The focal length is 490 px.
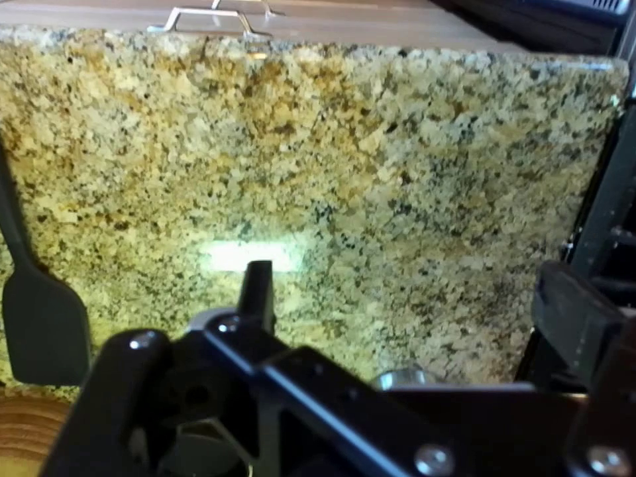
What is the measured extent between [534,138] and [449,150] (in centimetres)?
7.9

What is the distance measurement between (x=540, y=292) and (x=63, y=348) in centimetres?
56.4

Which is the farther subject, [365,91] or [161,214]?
[161,214]

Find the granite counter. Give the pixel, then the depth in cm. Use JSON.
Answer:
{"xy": [320, 165], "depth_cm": 47.1}

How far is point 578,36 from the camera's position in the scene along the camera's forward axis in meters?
0.530

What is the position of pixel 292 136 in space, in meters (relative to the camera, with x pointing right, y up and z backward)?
(-0.024, 0.096, -0.455)

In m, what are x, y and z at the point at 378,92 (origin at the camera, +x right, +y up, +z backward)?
(0.054, 0.131, -0.434)

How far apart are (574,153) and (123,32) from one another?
0.426 meters

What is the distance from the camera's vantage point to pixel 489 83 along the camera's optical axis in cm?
43.1

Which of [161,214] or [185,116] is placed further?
[161,214]

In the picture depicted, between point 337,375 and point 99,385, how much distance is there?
0.151 feet

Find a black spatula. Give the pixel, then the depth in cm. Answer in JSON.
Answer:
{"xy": [44, 324], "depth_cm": 55.5}

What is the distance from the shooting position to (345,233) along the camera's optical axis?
0.511m

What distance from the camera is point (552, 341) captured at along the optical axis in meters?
0.151

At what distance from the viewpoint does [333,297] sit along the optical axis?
55.3 cm

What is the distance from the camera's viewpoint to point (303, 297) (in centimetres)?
55.1

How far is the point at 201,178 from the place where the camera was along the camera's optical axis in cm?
47.6

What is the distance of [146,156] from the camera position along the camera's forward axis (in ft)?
1.520

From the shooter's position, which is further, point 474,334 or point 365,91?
point 474,334
